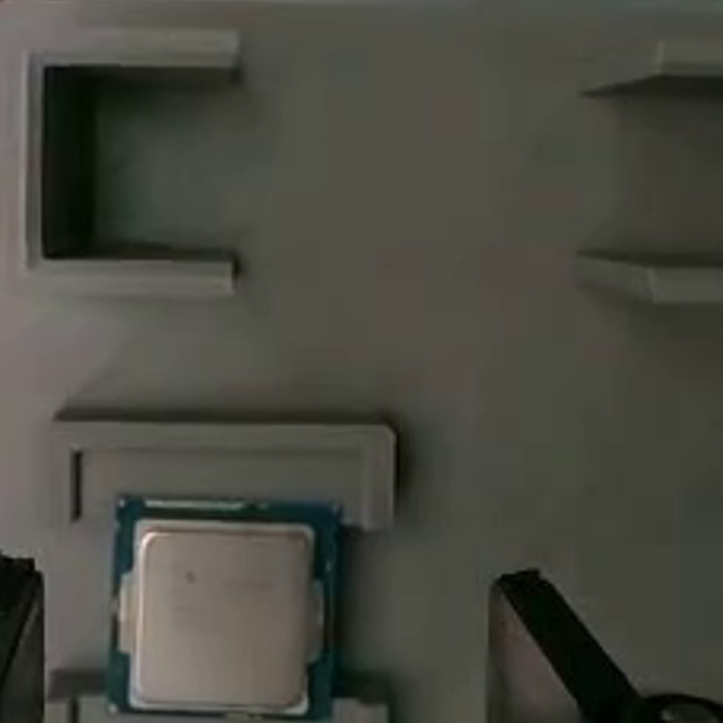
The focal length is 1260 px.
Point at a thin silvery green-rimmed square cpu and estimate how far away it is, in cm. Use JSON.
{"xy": [217, 585], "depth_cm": 20.8}
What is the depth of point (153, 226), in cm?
22.0
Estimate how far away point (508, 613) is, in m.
0.135
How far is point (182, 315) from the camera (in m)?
0.220
